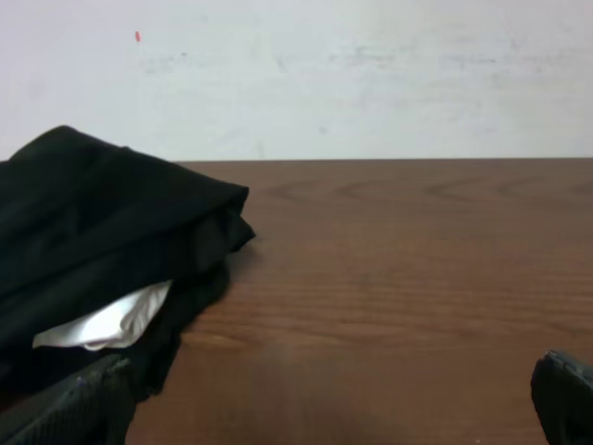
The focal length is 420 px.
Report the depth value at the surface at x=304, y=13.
0.523m

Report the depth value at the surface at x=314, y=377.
0.292m

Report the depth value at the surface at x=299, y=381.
0.289m

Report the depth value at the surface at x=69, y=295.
0.245m

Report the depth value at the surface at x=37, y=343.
0.236m

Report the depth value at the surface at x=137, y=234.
0.291m

